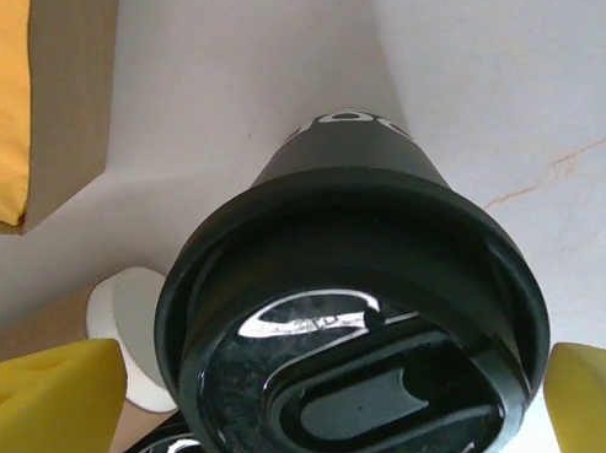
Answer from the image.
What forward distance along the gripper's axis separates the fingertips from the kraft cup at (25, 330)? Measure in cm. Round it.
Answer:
8 cm.
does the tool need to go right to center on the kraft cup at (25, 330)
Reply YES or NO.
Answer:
NO.
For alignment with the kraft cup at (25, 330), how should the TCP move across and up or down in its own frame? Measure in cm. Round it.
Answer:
Left 12 cm / down 6 cm.
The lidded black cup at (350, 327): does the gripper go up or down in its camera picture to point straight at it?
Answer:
Up.
